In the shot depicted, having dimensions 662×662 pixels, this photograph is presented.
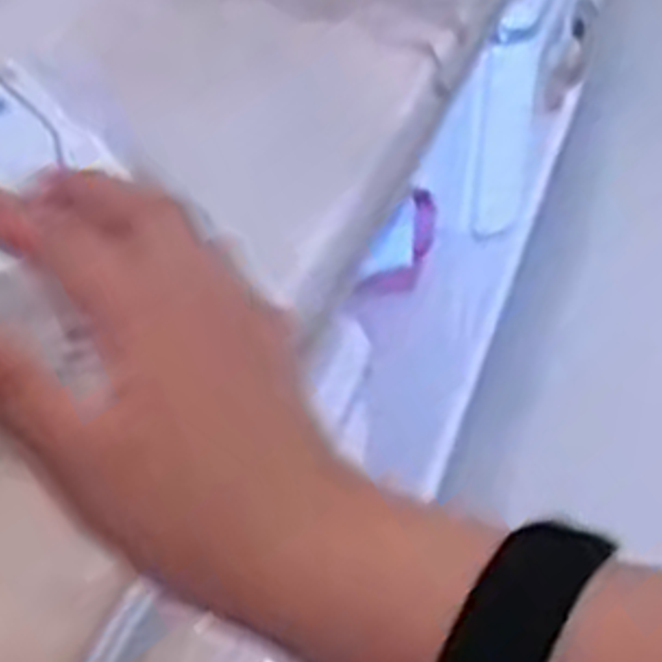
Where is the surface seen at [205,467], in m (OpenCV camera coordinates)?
(-0.028, 0.031, 0.387)

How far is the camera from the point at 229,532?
0.384 metres

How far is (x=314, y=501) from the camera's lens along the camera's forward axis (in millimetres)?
384

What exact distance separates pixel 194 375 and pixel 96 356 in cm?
2.3

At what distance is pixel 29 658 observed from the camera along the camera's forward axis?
1.603 feet

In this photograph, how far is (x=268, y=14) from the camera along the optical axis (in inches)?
32.99

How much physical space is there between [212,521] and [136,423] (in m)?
0.028

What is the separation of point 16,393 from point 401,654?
0.105m

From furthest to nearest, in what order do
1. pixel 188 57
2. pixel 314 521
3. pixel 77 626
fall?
pixel 188 57, pixel 77 626, pixel 314 521

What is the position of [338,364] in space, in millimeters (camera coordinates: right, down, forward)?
(4, 18, 911)

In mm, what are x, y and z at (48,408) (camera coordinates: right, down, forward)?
(-64, 17, 388)

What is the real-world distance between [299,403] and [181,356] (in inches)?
1.16

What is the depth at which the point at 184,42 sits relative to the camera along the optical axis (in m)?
0.835

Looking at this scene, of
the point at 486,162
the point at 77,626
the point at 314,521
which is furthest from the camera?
the point at 486,162

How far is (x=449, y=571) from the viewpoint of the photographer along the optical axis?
0.371 m

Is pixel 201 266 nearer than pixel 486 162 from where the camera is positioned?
Yes

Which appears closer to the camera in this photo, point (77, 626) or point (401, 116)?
point (77, 626)

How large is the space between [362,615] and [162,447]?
60 mm

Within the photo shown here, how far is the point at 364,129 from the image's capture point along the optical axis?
84.2 centimetres

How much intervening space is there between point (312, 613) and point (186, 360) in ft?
0.214

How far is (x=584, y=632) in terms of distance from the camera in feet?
1.184

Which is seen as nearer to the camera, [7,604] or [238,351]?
[238,351]

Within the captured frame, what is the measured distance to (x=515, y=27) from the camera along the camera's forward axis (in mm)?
1436
